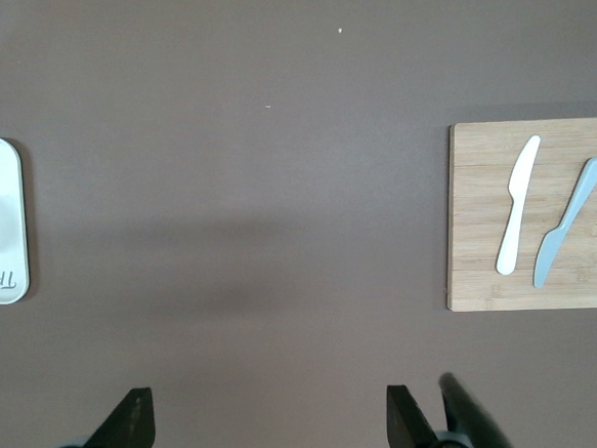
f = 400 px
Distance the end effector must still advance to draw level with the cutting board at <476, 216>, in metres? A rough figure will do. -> Roughly 0.35 metres
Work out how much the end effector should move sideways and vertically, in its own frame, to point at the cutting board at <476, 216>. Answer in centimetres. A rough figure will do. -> Right 25 centimetres; up 6 centimetres
